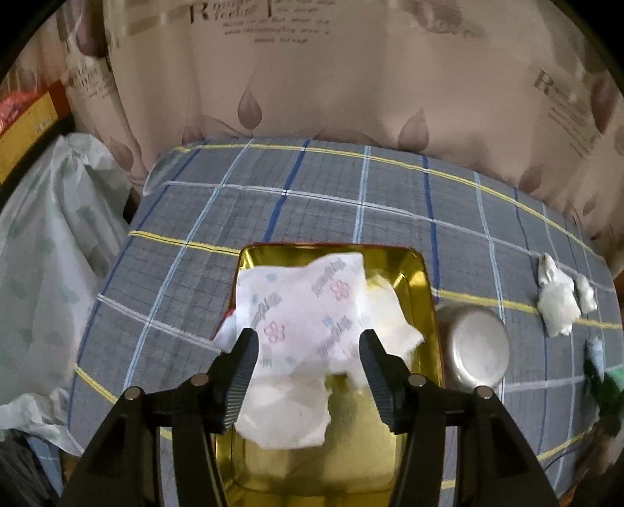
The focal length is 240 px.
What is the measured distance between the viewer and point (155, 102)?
28.1 centimetres

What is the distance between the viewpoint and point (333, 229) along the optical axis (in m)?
0.287

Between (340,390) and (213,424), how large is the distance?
162mm

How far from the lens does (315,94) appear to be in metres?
0.306

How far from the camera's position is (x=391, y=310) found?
7.00 inches

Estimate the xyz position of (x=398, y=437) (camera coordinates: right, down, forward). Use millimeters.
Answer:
(84, 157, 170)

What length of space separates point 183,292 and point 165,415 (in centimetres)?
20.9

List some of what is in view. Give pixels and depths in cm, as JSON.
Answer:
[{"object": "gold tray", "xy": [422, 281], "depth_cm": 20.5}]

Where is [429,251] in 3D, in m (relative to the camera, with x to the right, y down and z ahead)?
(0.152, -0.021, 0.272)

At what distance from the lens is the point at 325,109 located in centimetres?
32.7

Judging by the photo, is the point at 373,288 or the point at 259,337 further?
the point at 373,288

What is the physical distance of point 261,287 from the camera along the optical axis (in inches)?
6.78

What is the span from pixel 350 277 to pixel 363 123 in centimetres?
30.0

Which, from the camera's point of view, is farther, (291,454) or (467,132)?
(467,132)

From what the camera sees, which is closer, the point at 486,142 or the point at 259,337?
the point at 259,337

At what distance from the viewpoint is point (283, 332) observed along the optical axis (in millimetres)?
160

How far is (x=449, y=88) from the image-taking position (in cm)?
23.4

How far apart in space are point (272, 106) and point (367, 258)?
0.311 m
